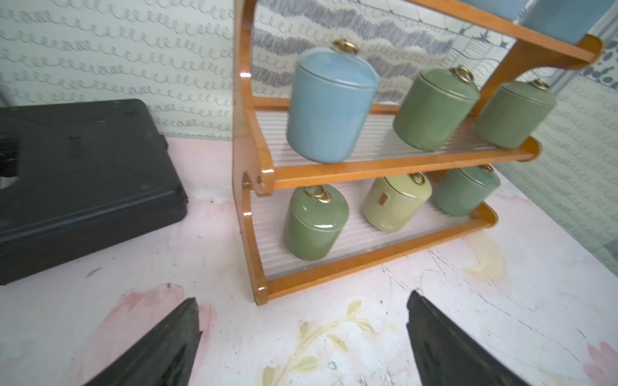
Question: How far is the blue canister at (338, 79) from the end effector fingertips?
Answer: 5.7 inches

